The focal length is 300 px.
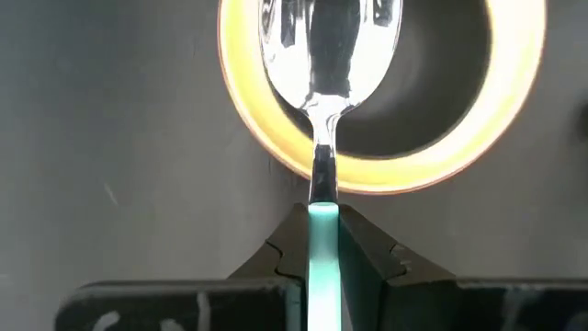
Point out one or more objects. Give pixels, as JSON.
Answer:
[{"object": "spoon", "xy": [323, 63]}]

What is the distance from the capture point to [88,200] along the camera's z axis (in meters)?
0.282

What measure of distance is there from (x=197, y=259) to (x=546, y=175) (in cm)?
34.4

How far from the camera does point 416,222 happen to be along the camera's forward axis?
0.283 m

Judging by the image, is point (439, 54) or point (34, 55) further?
point (34, 55)

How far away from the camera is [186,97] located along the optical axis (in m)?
0.273

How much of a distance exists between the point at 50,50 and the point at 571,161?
494mm

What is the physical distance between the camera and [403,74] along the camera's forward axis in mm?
235

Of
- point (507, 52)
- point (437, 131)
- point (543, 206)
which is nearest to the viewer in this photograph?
point (437, 131)

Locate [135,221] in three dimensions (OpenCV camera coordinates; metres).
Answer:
(-0.155, 0.051, 0.285)

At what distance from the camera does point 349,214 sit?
0.094m

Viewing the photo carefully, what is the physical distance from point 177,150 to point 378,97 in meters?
0.187

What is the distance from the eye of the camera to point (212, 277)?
0.291 meters

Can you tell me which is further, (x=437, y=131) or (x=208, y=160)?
(x=208, y=160)

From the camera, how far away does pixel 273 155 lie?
0.279 m

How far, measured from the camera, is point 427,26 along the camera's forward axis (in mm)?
215

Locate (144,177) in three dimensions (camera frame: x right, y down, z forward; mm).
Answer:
(-144, 9, 281)

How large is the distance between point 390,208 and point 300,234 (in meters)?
0.222
